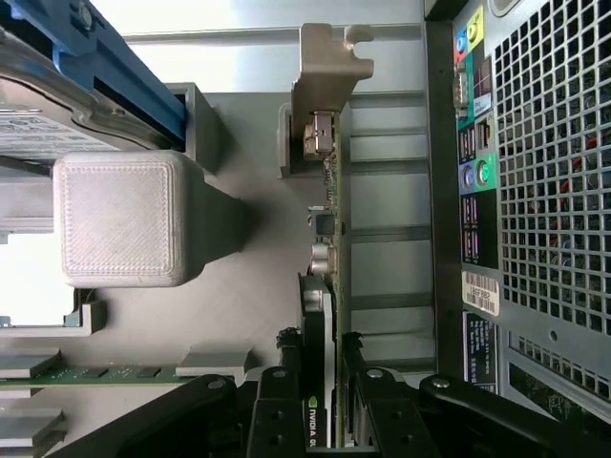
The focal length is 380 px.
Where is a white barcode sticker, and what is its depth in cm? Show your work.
Position in the image: (480, 288)
Opposite edges: (480, 275), (480, 309)
Size in pixels = 309 - 275 = 34 px
Real size: about 1.8 cm
Distance = focal length * real size / size in pixels = 380 * 1.8 / 34 = 20.1 cm
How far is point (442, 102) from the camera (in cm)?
20.4
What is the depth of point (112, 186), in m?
0.076
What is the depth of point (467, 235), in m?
0.200
